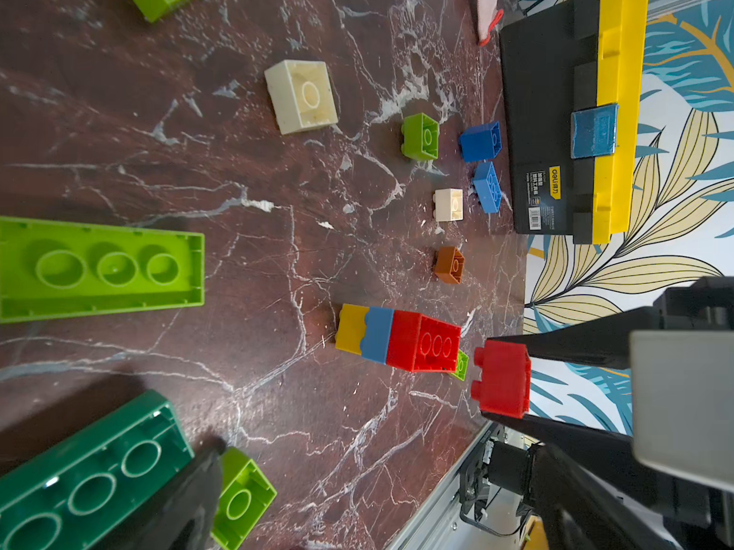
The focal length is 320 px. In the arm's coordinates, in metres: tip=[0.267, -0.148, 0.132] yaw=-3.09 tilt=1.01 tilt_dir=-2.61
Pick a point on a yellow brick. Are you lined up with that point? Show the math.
Yellow brick: at (352, 329)
Spot straight below the gripper: (190, 376)
Error right in the picture ≈ 0.098 m
Error up in the picture ≈ 0.007 m
Picture right, in the arm's axes = (cos(yaw), sin(yaw)) = (cos(-3.09), sin(-3.09)) = (-0.999, -0.052)
Picture up, in the arm's axes = (-sin(yaw), cos(yaw)) = (0.052, -0.999)
Move = error right * picture right + error up * picture up = 0.098 * (-0.999, -0.052) + 0.007 * (0.052, -0.999) = (-0.098, -0.012) m
Goal = tip + move = (0.267, -0.148) + (-0.098, -0.012) = (0.169, -0.160) m
Distance to move = sqrt((-0.098)^2 + (-0.012)^2) = 0.099 m
Lined up (within 0.02 m)? 0.099 >= 0.02, so no
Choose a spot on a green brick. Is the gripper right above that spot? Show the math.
Green brick: at (66, 270)
Spot straight below the gripper: (190, 376)
Error right in the picture ≈ -0.045 m
Error up in the picture ≈ 0.051 m
Picture right, in the arm's axes = (cos(yaw), sin(yaw)) = (cos(-3.09), sin(-3.09)) = (-0.999, -0.052)
Picture up, in the arm's axes = (-sin(yaw), cos(yaw)) = (0.052, -0.999)
Move = error right * picture right + error up * picture up = -0.045 * (-0.999, -0.052) + 0.051 * (0.052, -0.999) = (0.048, -0.049) m
Goal = tip + move = (0.267, -0.148) + (0.048, -0.049) = (0.315, -0.197) m
Distance to move = sqrt(0.048^2 + (-0.049)^2) = 0.069 m
Lined up (within 0.02 m)? 0.069 >= 0.02, so no
